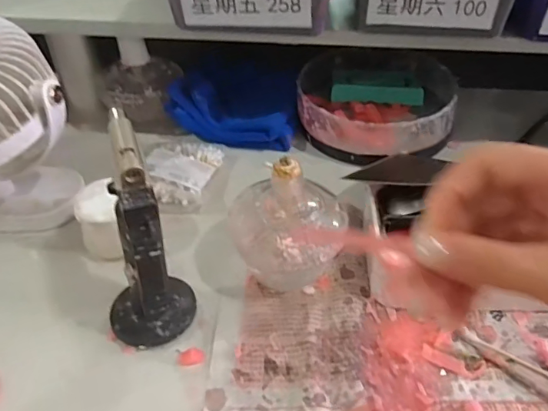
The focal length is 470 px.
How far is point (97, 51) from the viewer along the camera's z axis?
0.546 meters

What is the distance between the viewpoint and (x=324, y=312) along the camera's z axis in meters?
0.370

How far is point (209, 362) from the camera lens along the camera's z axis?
34.8cm

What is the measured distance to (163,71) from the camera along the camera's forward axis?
0.541m

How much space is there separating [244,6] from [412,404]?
0.341 metres

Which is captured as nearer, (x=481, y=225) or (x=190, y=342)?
(x=481, y=225)

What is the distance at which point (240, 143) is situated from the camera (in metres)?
0.520

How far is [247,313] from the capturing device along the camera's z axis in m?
0.376

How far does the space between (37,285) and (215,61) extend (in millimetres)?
315

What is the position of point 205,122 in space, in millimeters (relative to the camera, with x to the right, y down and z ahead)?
(-72, -93, 523)

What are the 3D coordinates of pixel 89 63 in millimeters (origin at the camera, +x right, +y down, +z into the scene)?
(-207, -165, 554)

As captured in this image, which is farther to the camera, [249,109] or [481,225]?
[249,109]

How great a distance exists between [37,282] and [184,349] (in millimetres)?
139

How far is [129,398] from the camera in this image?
13.19 inches

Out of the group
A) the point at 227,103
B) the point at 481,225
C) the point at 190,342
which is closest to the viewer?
the point at 481,225

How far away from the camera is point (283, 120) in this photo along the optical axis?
0.531m

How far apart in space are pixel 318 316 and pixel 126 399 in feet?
0.463

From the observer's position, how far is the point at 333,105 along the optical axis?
558 mm

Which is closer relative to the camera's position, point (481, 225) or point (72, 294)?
point (481, 225)

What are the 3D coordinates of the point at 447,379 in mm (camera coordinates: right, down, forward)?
(123, 119, 329)

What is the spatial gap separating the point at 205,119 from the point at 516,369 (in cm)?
37.7

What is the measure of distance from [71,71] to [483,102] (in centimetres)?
52.4

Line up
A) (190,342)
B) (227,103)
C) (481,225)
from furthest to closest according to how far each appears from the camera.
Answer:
(227,103), (190,342), (481,225)
